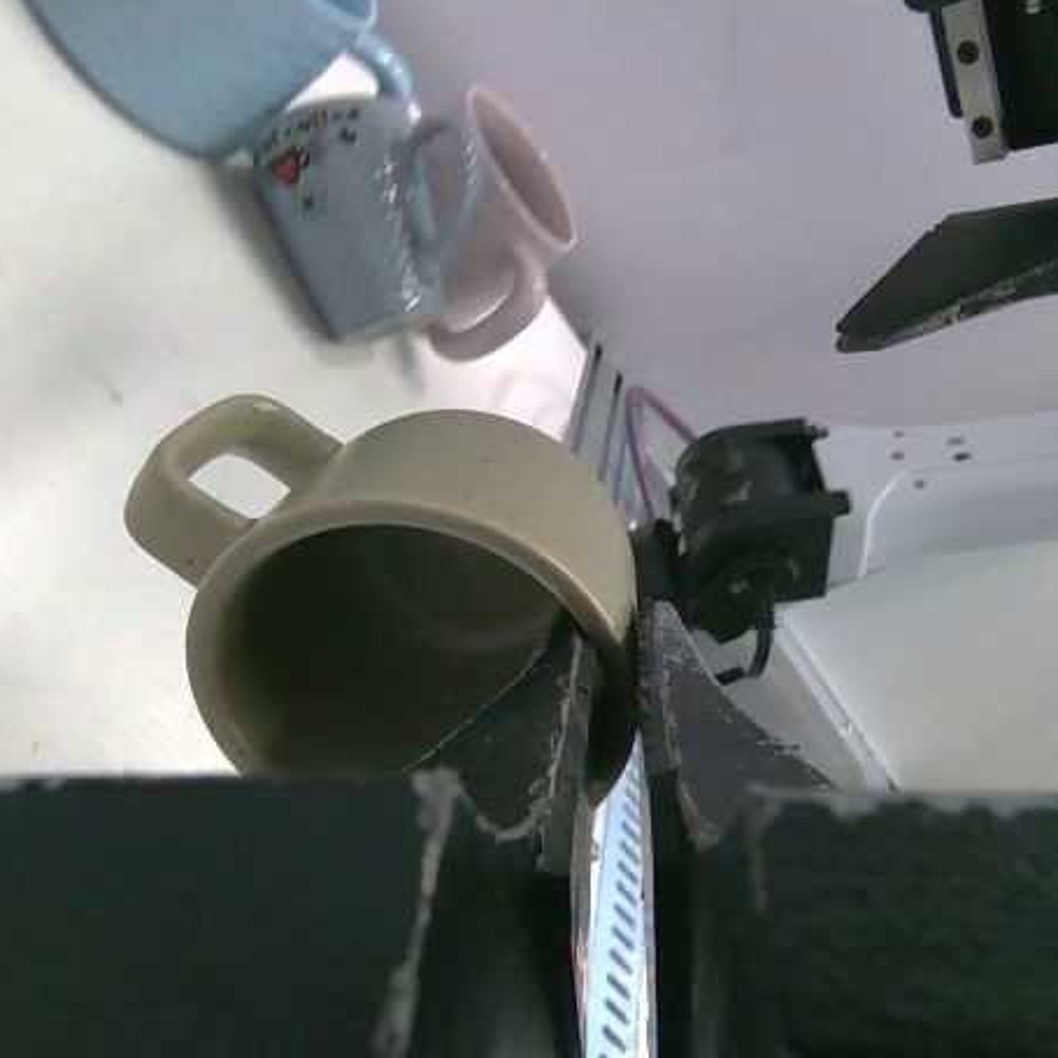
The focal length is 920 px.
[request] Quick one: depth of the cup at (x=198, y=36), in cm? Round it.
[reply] 32 cm or so.
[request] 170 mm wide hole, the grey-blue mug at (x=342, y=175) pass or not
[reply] yes
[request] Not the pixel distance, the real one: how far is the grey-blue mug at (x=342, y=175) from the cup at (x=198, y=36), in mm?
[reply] The distance is about 67 mm.
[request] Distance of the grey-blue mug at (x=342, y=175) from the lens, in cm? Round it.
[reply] Roughly 36 cm.
